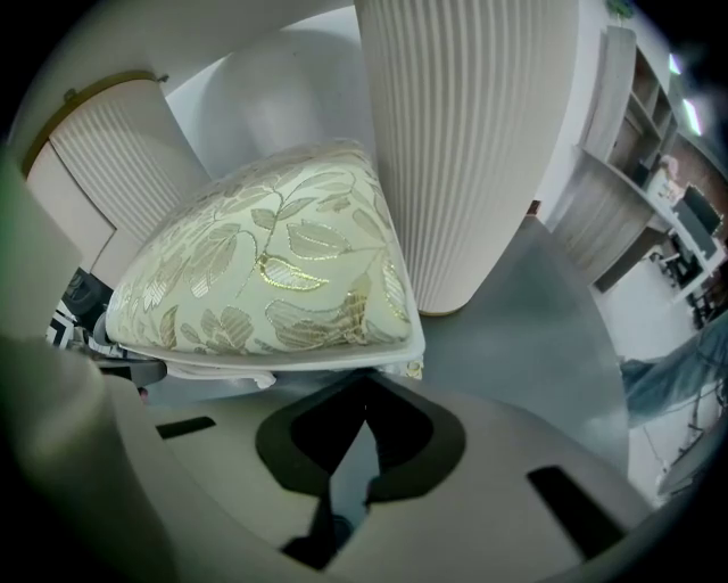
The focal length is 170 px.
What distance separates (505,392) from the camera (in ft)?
1.142
